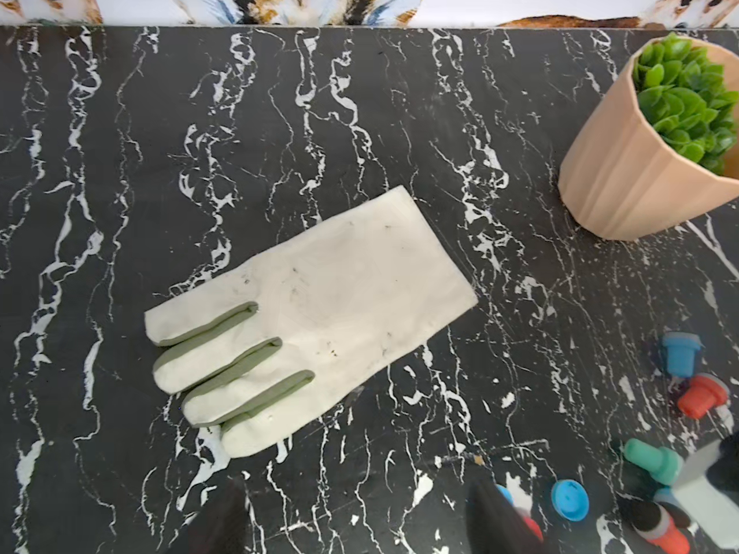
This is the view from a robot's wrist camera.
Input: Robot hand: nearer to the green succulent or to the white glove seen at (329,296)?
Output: The white glove, it's closer.
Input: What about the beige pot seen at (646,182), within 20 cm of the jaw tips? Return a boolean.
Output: False
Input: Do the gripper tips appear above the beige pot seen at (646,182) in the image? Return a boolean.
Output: False.
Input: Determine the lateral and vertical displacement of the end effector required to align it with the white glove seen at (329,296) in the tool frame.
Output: Move the gripper 2.6 cm left and 7.1 cm down.
